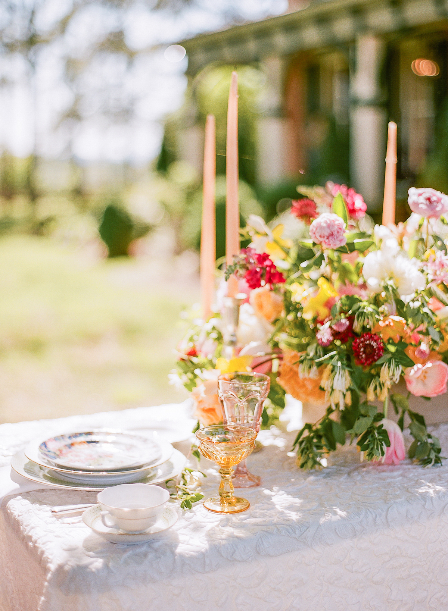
which bigger the pink glass goblet at (243,411) or the saucer	the pink glass goblet
the white dinner plate at (56,482) longest visible dimension	0.3 metres
the white teacup at (132,506) physical width	0.1 metres
the floral patterned plate at (100,451) span	0.2 metres
length estimate for the tall taper candle at (231,183)	0.4 metres
